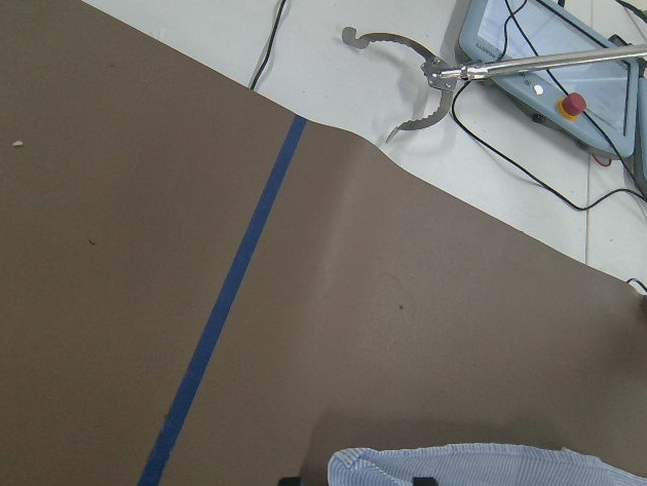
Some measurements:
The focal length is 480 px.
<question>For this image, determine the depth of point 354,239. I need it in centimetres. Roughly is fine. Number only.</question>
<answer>35</answer>
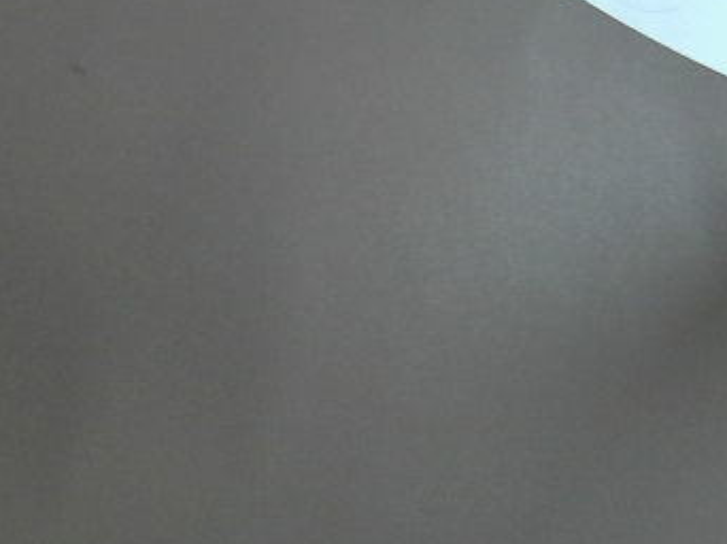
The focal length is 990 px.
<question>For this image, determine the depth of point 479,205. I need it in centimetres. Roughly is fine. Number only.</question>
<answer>30</answer>
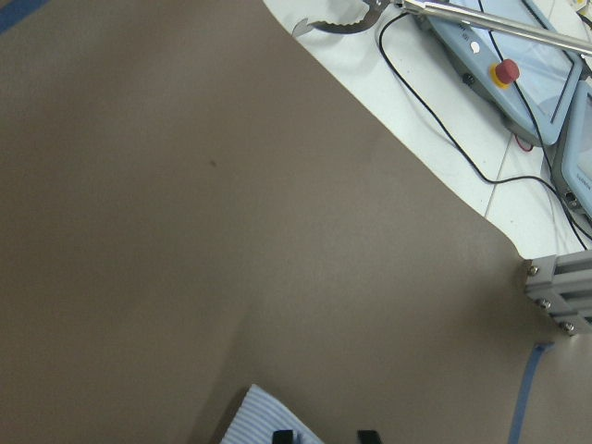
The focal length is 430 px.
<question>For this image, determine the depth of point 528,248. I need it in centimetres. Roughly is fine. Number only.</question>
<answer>54</answer>
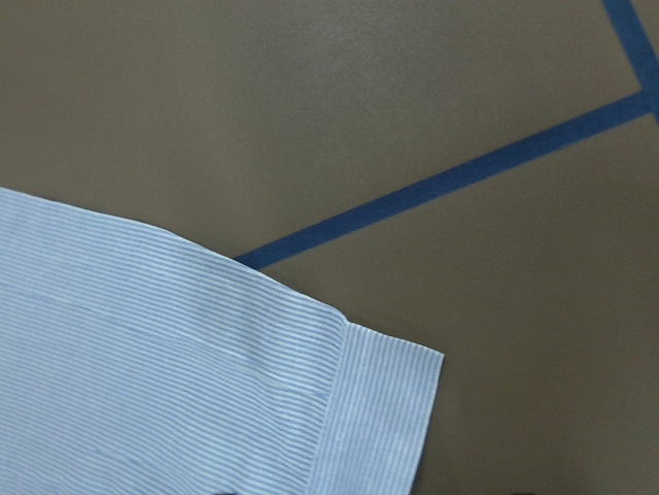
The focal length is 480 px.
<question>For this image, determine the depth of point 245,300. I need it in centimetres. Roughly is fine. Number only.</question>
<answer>23</answer>
